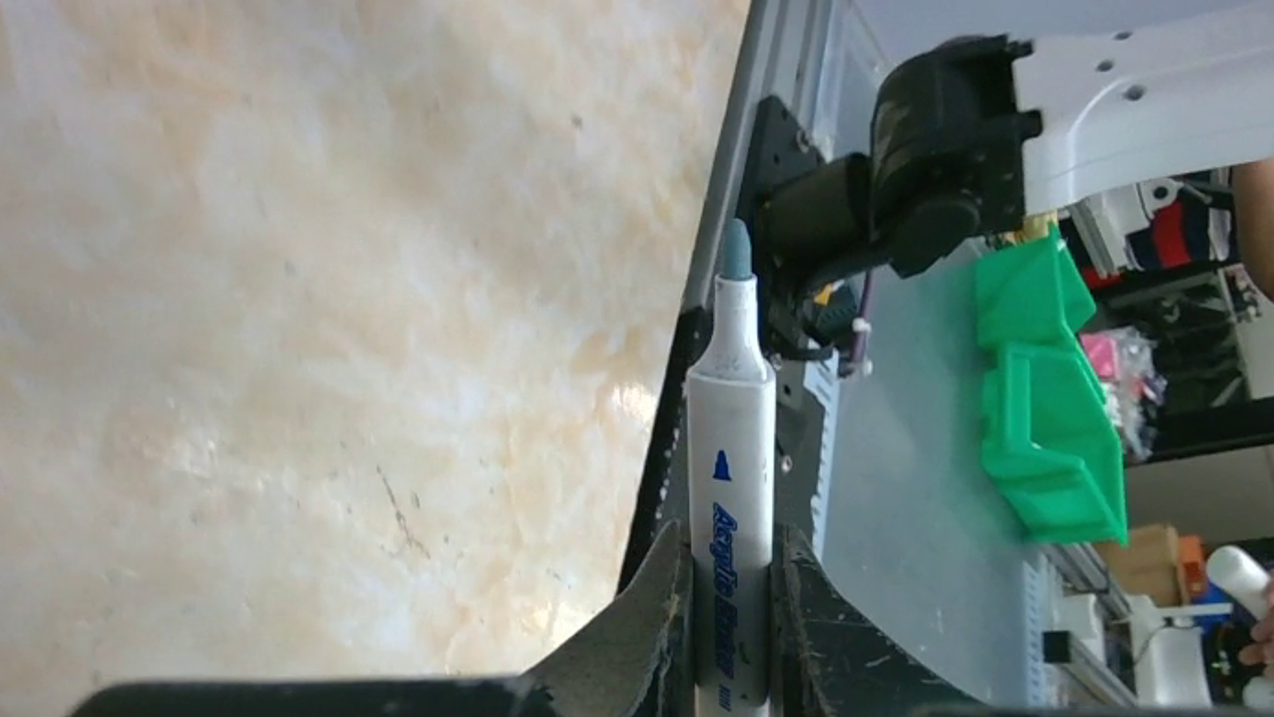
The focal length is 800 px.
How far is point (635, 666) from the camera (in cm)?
8.3
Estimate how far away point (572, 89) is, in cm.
34.9
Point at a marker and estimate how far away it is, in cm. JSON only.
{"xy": [730, 381], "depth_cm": 10.7}
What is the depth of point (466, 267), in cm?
28.4
